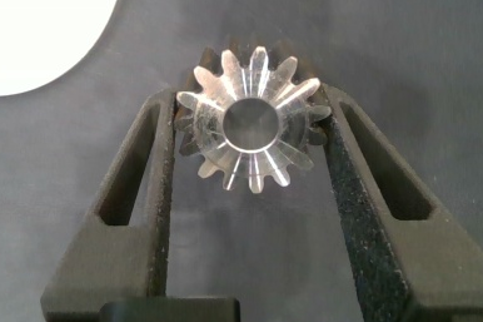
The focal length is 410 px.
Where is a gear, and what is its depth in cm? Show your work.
Location: (252, 118)
Endpoints: (177, 95), (310, 139)
Size in the image = √((310 − 177)² + (139 − 95)²) = 140 px
Real size ≈ 3.8 cm
Distance = focal length × real size / size in the image = 410 × 3.8 / 140 = 11.1 cm
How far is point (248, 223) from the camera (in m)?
0.191
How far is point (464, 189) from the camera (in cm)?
17.3
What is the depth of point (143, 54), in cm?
17.4
